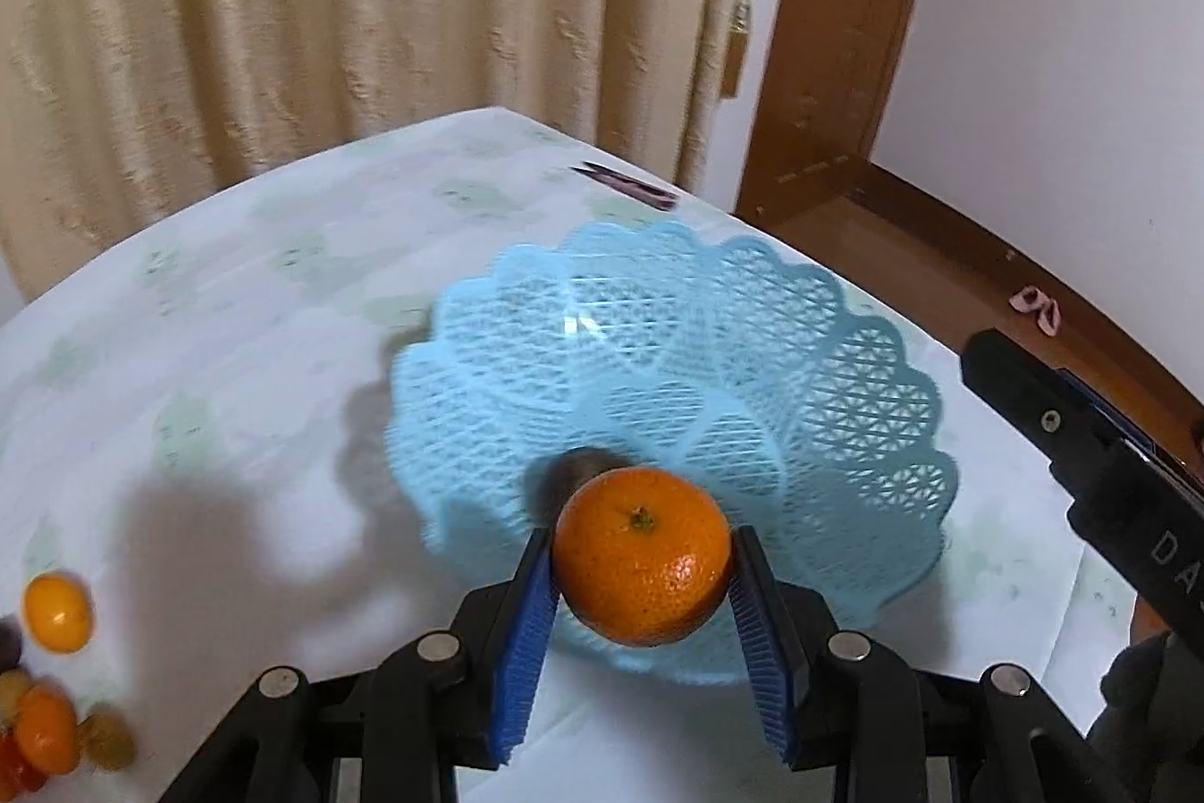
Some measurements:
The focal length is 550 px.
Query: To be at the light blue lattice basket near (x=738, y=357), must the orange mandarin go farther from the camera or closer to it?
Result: farther
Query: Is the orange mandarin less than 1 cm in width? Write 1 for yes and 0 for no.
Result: 0
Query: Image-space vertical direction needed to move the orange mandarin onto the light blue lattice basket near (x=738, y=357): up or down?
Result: up
